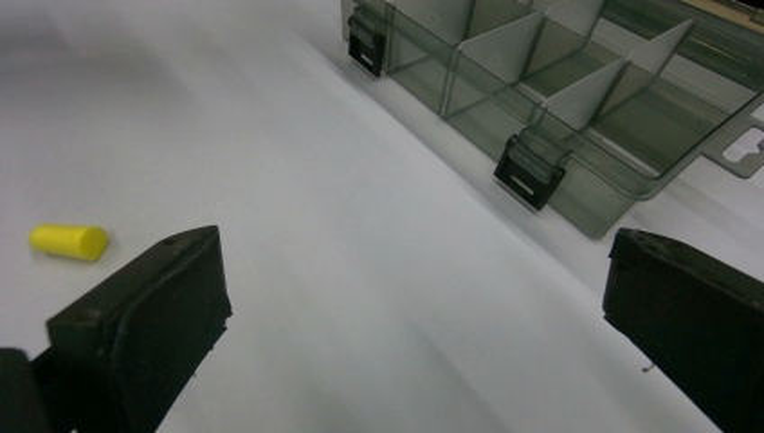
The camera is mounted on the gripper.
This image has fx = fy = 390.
In terms of the image's left and right, which way does the latch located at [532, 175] go to reach the yellow earplug?
Left.
width of the latch less than 10 mm? Reply YES or NO.
NO.
To get the latch to the yellow earplug, which way does it have to go in the frame: down or up?
Down.
